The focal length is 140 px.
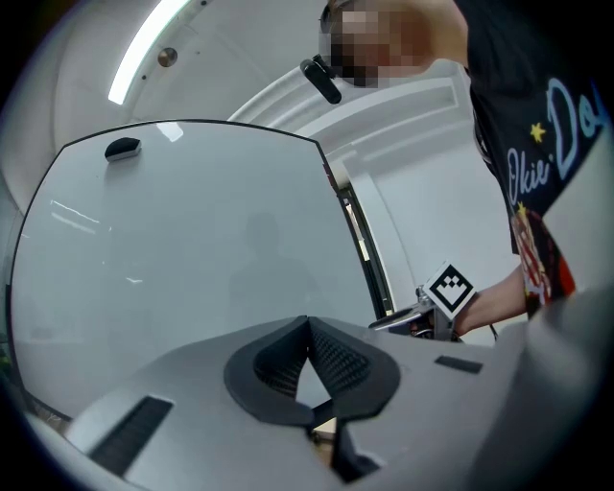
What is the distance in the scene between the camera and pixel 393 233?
0.632 meters

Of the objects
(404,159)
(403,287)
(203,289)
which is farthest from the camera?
(404,159)

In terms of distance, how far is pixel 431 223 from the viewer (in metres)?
0.590

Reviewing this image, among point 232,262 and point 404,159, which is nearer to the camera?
point 232,262

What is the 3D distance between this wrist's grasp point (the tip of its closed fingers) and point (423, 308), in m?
0.205

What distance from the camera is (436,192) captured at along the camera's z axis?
58.8 centimetres

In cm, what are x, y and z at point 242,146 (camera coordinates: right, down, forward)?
(-20.8, -32.1, 39.4)

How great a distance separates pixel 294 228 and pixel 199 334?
0.312 metres

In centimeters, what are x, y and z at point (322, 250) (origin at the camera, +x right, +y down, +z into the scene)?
(4.4, 1.6, 38.6)

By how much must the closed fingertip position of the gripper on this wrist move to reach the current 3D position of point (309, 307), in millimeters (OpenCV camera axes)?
(-1, 90, 206)

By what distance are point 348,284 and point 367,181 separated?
613mm

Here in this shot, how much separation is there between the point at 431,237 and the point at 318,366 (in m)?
0.793

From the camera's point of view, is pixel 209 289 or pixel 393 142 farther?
pixel 393 142

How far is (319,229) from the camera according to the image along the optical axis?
0.406 meters

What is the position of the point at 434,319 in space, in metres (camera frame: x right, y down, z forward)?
(0.200, 0.118, 0.168)

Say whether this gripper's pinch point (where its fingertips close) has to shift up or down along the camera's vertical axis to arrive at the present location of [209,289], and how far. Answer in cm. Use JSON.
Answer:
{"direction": "down", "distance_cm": 3.2}

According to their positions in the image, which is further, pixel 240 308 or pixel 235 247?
pixel 235 247

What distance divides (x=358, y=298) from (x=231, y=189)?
1.469 feet

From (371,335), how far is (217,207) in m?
0.363

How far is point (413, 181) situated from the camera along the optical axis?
2.132 ft

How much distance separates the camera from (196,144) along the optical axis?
0.323 m

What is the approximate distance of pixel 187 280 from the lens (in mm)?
227

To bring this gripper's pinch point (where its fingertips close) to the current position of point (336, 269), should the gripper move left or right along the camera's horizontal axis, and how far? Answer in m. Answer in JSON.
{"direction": "right", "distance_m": 0.072}

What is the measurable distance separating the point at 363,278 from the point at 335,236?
0.498 ft

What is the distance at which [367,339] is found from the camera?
0.065 meters

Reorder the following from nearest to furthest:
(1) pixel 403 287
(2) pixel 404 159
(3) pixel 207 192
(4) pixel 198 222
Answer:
(4) pixel 198 222 → (3) pixel 207 192 → (1) pixel 403 287 → (2) pixel 404 159

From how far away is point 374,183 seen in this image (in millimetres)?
721
